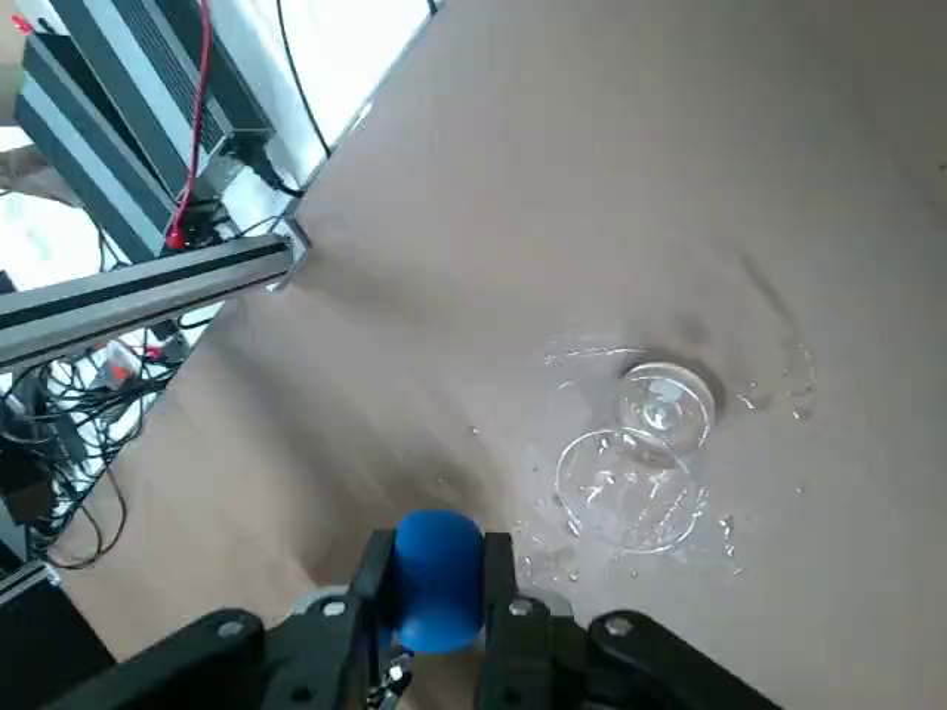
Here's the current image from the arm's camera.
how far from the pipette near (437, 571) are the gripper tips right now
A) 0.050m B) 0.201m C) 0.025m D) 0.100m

C

